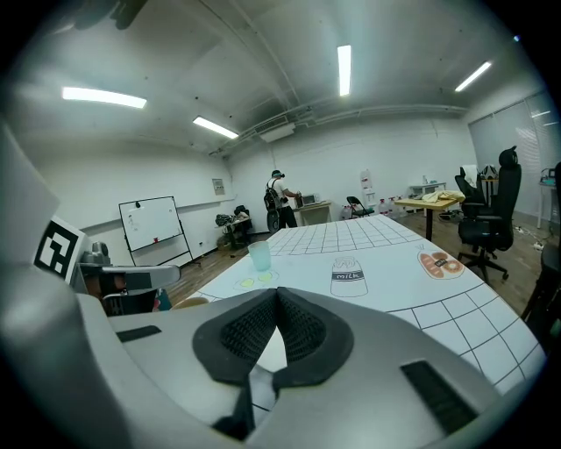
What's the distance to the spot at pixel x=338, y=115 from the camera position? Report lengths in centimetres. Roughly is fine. approx. 260 centimetres
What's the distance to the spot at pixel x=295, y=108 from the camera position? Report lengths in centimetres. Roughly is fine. approx. 250 centimetres
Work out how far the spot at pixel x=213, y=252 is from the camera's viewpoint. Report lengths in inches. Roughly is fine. approx. 143 inches
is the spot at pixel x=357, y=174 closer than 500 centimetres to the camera yep
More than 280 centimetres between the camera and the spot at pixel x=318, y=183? yep
